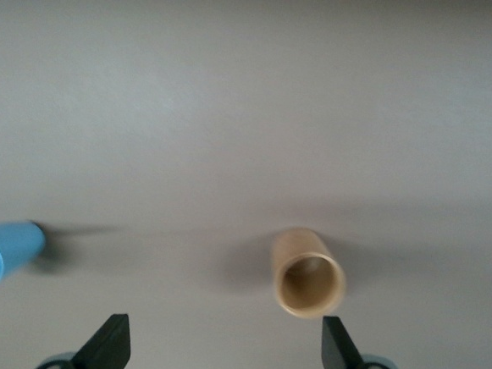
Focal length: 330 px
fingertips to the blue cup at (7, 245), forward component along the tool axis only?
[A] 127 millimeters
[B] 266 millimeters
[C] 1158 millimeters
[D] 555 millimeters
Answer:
B
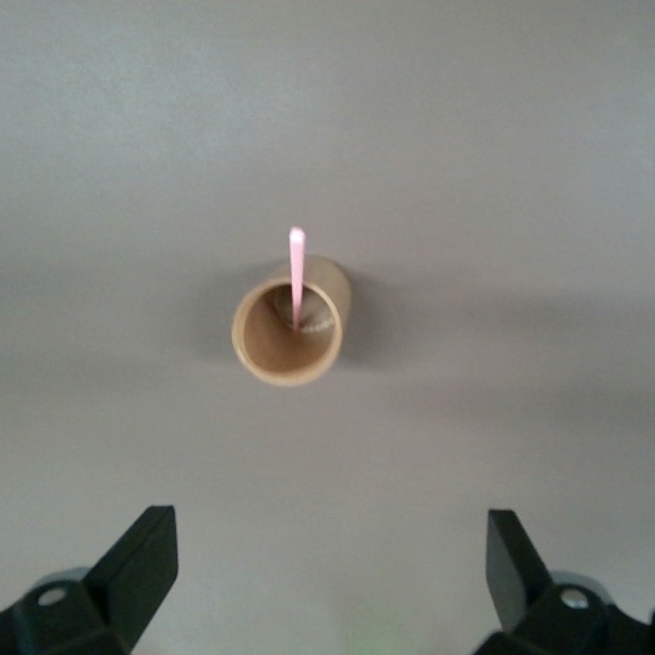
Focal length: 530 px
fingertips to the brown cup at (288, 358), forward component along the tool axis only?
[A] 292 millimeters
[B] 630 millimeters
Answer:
A
